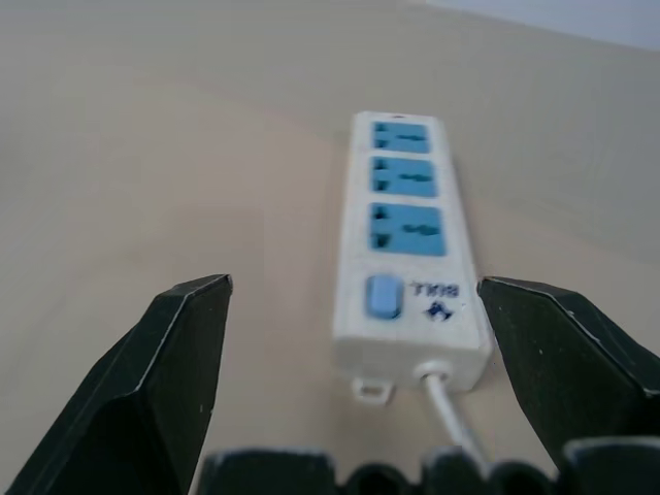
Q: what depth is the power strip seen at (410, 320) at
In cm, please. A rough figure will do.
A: 15
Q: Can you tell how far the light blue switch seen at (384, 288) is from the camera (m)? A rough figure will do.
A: 0.15
